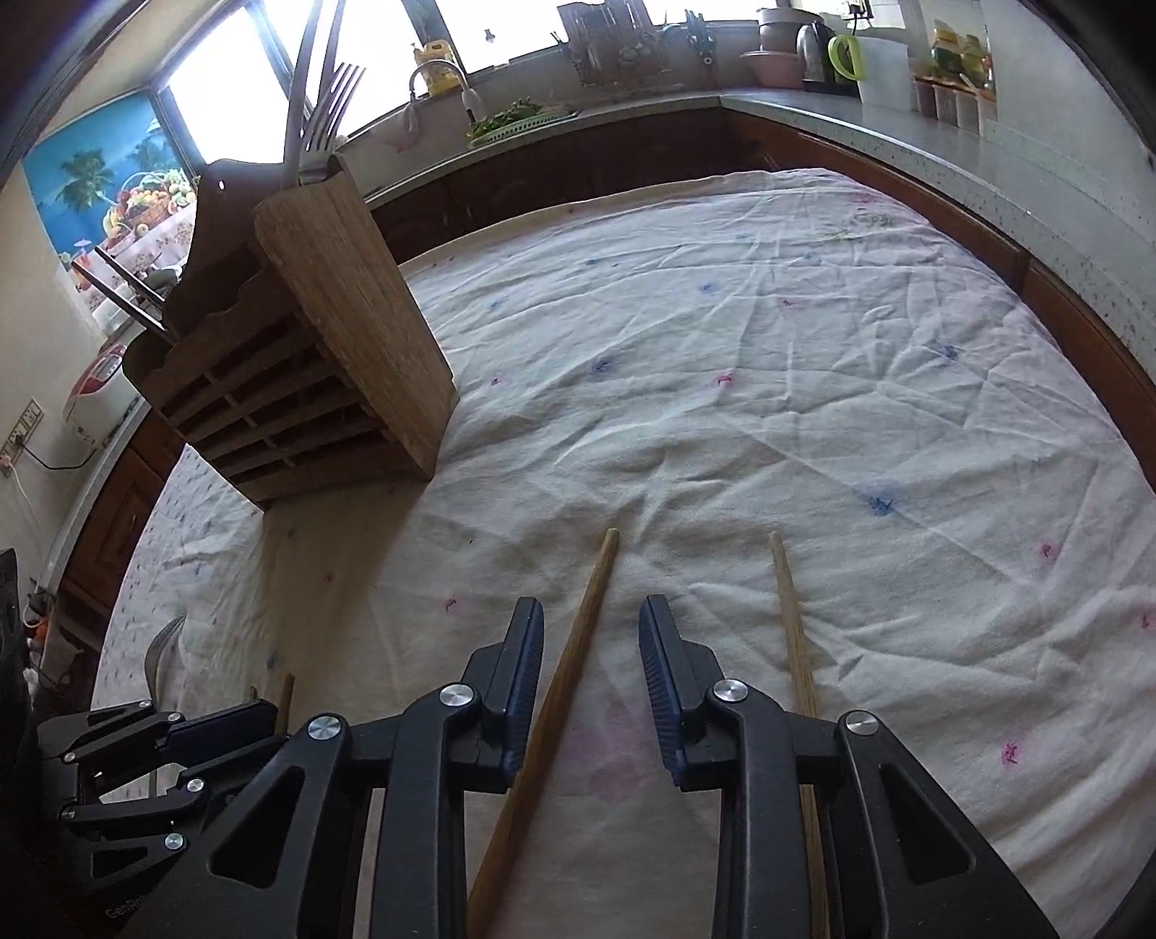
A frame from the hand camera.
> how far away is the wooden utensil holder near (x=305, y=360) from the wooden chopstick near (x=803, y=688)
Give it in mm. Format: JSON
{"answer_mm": 194}
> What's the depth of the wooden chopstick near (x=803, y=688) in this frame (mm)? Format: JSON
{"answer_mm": 99}
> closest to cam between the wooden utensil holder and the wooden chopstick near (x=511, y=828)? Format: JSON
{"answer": "wooden chopstick"}
